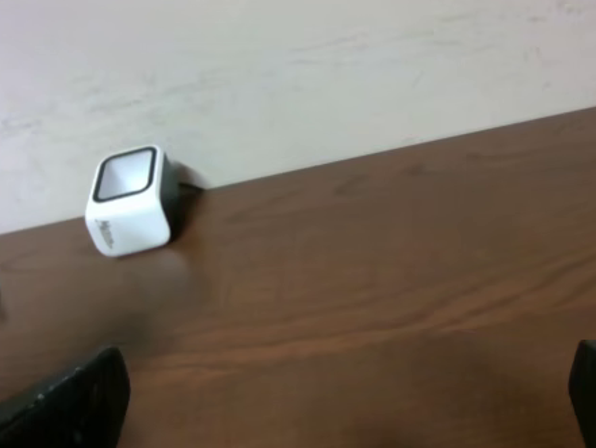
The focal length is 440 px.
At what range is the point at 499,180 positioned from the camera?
45.2 centimetres

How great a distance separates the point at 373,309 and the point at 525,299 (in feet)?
0.374

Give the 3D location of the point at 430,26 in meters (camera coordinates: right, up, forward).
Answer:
(0.156, 0.232, 0.500)

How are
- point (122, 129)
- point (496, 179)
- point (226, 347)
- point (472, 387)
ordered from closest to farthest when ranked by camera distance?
point (472, 387) < point (226, 347) < point (496, 179) < point (122, 129)

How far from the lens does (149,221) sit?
49.4cm

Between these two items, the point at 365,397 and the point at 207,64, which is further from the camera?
the point at 207,64

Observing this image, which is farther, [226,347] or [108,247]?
[108,247]

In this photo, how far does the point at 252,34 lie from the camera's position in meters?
0.517

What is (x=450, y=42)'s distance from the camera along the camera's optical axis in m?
0.507

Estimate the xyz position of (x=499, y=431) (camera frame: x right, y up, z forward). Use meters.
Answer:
(0.114, -0.117, 0.237)

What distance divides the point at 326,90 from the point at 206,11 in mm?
162

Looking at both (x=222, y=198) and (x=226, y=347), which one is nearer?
(x=226, y=347)

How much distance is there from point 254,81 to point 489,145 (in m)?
0.301

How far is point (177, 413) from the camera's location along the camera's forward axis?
31.3cm

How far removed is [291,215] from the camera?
1.655 ft

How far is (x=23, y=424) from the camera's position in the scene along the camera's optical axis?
7.3 cm

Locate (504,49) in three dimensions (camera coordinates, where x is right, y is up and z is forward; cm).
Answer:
(25.2, 21.3, 50.9)

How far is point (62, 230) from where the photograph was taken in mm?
633

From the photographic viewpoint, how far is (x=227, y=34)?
519 mm

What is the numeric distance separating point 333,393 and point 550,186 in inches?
12.04

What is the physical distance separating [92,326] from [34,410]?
1.265 ft

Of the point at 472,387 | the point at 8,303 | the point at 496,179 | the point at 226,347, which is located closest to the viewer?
the point at 472,387

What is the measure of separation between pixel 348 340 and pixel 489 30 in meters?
0.408
